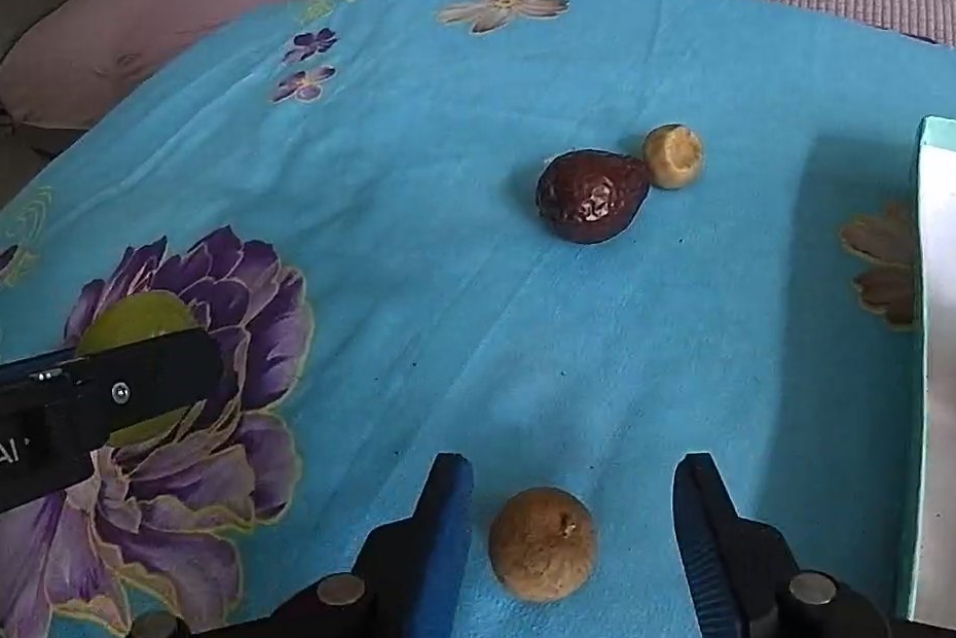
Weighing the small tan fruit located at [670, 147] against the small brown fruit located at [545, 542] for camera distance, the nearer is the small brown fruit.
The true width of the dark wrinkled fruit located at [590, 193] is 3 centimetres.
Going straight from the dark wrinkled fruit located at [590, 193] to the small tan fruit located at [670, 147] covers 5 centimetres.
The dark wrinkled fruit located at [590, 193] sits 21 centimetres from the camera.
